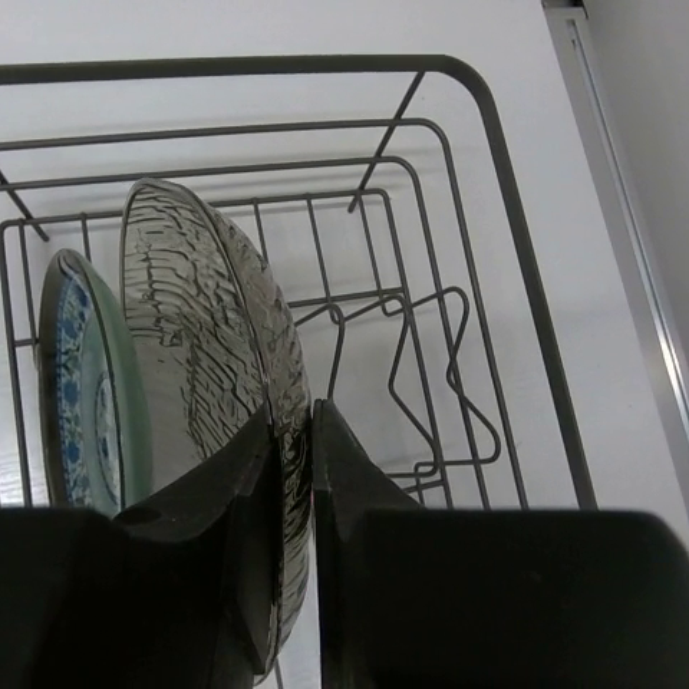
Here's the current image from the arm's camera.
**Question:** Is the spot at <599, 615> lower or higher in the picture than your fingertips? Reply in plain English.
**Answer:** In the picture, the spot at <599, 615> appears lower than the fingertips.

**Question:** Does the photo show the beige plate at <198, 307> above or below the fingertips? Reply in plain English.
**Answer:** The beige plate at <198, 307> appears above the fingertips in the photo.

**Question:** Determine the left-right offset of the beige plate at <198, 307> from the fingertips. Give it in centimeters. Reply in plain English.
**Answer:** 3.2 cm to the left or so.

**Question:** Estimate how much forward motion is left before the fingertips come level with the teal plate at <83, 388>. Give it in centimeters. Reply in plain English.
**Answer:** Roughly 6.7 cm.

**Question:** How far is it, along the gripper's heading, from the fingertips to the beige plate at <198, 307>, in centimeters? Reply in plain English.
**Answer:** That'd be 3.8 cm.

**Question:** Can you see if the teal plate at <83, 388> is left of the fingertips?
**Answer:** Yes

